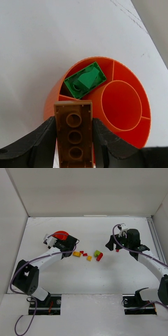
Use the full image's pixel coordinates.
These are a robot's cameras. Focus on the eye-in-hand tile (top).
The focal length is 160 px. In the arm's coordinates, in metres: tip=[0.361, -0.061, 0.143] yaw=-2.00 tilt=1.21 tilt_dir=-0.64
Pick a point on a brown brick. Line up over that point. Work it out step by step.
Brown brick: pixel (73, 134)
Where the gripper would land: (74, 120)
Error right in the picture ~ -0.002 m
Error up in the picture ~ -0.012 m
Picture right, in the arm's axes = (cos(yaw), sin(yaw)) = (cos(-2.00), sin(-2.00)) = (-0.416, -0.909)
Picture up, in the arm's axes = (-sin(yaw), cos(yaw)) = (0.909, -0.416)
Move = error right * picture right + error up * picture up = -0.002 * (-0.416, -0.909) + (-0.012) * (0.909, -0.416) = (-0.010, 0.007) m
Target = tip + move = (0.361, -0.061) + (-0.010, 0.007) = (0.351, -0.054) m
Distance to move = sqrt((-0.010)**2 + 0.007**2) = 0.012 m
Lined up to begin with (within 0.02 m)? 0.012 < 0.02, so yes
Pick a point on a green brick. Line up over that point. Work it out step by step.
Green brick: pixel (85, 80)
Where the gripper would land: (74, 120)
Error right in the picture ~ 0.030 m
Error up in the picture ~ 0.055 m
Picture right, in the arm's axes = (cos(yaw), sin(yaw)) = (cos(-2.00), sin(-2.00)) = (-0.416, -0.909)
Picture up, in the arm's axes = (-sin(yaw), cos(yaw)) = (0.909, -0.416)
Move = error right * picture right + error up * picture up = 0.030 * (-0.416, -0.909) + 0.055 * (0.909, -0.416) = (0.038, -0.050) m
Target = tip + move = (0.361, -0.061) + (0.038, -0.050) = (0.399, -0.111) m
Distance to move = sqrt(0.038**2 + (-0.050)**2) = 0.063 m
Lined up to begin with (within 0.02 m)? 0.063 >= 0.02, so no
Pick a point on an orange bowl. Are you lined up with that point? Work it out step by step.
Orange bowl: pixel (129, 75)
Where the gripper would land: (74, 120)
Error right in the picture ~ 0.111 m
Error up in the picture ~ 0.082 m
Picture right, in the arm's axes = (cos(yaw), sin(yaw)) = (cos(-2.00), sin(-2.00)) = (-0.416, -0.909)
Picture up, in the arm's axes = (-sin(yaw), cos(yaw)) = (0.909, -0.416)
Move = error right * picture right + error up * picture up = 0.111 * (-0.416, -0.909) + 0.082 * (0.909, -0.416) = (0.028, -0.135) m
Target = tip + move = (0.361, -0.061) + (0.028, -0.135) = (0.389, -0.196) m
Distance to move = sqrt(0.028**2 + (-0.135)**2) = 0.138 m
Lined up (within 0.02 m)? 0.138 >= 0.02, so no
